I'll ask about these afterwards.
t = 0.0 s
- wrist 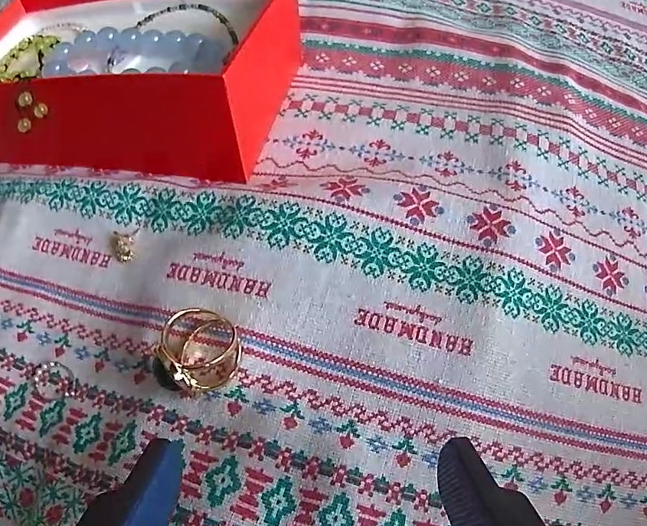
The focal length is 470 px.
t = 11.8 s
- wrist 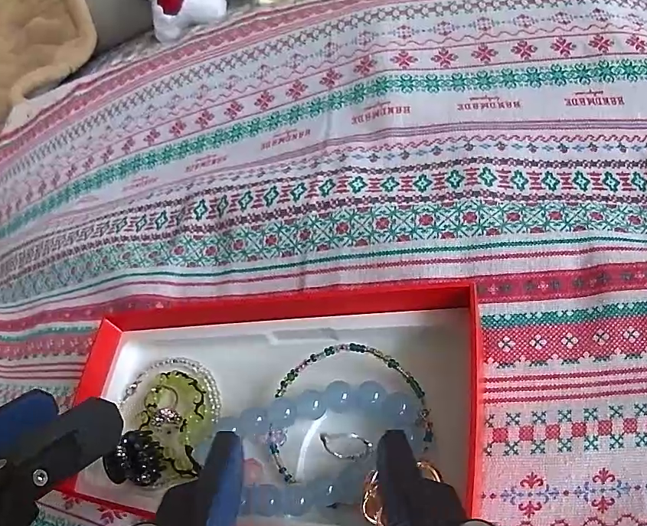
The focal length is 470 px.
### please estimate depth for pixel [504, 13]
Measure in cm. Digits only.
30.3

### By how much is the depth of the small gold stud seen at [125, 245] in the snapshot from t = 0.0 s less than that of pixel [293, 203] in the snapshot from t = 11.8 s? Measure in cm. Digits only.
9.7

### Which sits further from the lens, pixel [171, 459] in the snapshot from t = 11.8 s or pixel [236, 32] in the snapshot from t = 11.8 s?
pixel [236, 32] in the snapshot from t = 11.8 s

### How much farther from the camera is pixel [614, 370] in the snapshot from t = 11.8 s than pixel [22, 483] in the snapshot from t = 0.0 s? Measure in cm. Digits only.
4.4

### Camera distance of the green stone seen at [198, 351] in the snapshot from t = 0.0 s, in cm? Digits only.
15.5

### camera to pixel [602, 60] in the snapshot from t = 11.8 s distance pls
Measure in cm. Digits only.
25.8

